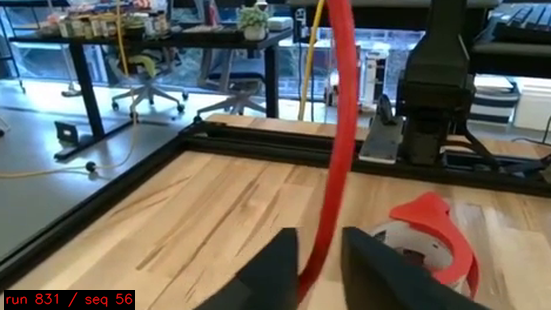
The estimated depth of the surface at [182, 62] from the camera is 129.8 inches.
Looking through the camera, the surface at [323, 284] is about 13.5 inches away.
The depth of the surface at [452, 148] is 22.6 inches.
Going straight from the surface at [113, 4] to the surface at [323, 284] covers 89.9 inches.
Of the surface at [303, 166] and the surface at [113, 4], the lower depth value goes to the surface at [303, 166].
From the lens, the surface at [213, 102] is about 130.3 inches away.
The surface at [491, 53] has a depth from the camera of 29.3 inches.
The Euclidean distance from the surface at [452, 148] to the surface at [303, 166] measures 9.0 inches.
